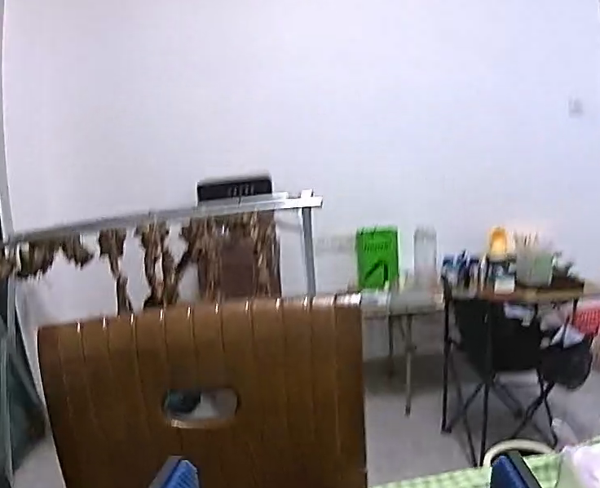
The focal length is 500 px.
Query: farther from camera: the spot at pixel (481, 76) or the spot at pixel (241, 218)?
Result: The spot at pixel (481, 76)
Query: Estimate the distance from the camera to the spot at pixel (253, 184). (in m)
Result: 2.26 m
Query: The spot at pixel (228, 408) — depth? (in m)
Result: 0.57 m
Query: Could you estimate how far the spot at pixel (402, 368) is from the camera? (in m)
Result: 2.44 m
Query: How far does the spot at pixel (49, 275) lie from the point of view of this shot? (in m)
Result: 2.43 m
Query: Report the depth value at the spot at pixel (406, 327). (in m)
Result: 2.29 m
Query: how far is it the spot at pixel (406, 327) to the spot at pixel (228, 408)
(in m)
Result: 1.83 m
